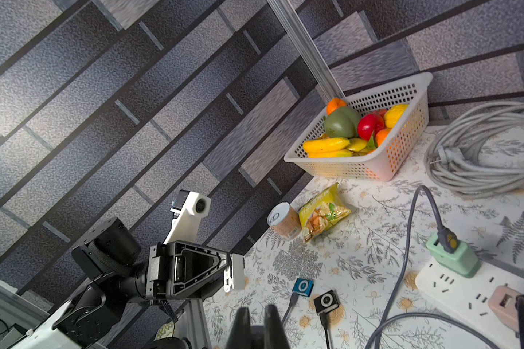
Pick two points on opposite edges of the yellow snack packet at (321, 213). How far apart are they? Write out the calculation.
Actual span ≈ 8.2 cm
Edges: (312, 199), (331, 227)
Span in the image = √((331 − 312)² + (227 − 199)²) = 34 px
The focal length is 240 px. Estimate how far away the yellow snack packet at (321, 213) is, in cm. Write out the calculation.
Depth = focal length × actual span / span in the image = 240 × 8.2 / 34 = 57.9 cm
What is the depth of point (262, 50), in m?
0.73
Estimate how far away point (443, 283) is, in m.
0.33
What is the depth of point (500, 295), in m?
0.24
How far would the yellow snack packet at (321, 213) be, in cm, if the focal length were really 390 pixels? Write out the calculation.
Depth = focal length × actual span / span in the image = 390 × 8.2 / 34 = 94.1 cm
